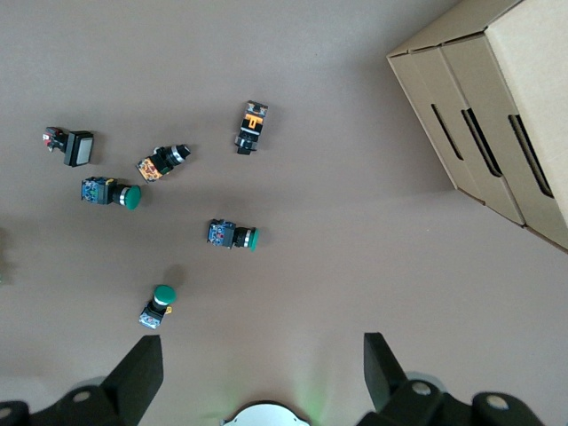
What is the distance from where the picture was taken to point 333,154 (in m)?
0.535

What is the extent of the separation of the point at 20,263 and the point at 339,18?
0.646 meters

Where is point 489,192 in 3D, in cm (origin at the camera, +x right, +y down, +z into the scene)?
(26.0, -2.9, 43.6)

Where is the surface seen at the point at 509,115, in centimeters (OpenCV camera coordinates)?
(19.1, -8.4, 29.0)

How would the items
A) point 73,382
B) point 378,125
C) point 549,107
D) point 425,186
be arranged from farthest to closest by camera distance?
1. point 73,382
2. point 425,186
3. point 378,125
4. point 549,107

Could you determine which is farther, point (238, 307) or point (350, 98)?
point (238, 307)

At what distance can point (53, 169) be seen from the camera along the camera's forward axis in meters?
0.529

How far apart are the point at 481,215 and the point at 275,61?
41.9cm

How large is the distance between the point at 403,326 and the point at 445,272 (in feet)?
0.437

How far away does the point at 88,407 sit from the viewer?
98 mm

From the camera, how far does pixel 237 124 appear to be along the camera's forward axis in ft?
1.685

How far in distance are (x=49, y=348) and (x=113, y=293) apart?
0.613 feet

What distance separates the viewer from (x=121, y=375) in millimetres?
115

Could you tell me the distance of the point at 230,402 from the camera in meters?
0.711

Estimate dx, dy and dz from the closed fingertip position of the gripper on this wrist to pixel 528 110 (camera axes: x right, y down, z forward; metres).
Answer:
(0.206, -0.143, 0.110)

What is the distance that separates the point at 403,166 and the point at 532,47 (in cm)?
29.1

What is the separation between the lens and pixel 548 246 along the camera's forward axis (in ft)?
1.979

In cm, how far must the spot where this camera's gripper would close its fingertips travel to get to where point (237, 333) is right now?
51.9

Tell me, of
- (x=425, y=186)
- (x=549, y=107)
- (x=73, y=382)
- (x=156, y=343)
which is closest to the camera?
(x=156, y=343)

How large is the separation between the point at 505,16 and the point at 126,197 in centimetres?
49.9

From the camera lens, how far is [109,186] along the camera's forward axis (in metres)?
0.517

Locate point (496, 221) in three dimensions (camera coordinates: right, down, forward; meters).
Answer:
(0.360, 0.012, 0.583)

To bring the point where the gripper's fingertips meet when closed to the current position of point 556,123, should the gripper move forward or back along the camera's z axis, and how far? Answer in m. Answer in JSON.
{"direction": "forward", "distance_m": 0.113}

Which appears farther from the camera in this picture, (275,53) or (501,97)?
(275,53)

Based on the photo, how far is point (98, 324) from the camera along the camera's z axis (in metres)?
0.633

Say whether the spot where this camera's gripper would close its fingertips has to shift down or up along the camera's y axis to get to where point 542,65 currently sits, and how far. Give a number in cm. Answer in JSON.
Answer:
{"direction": "up", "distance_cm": 17.4}
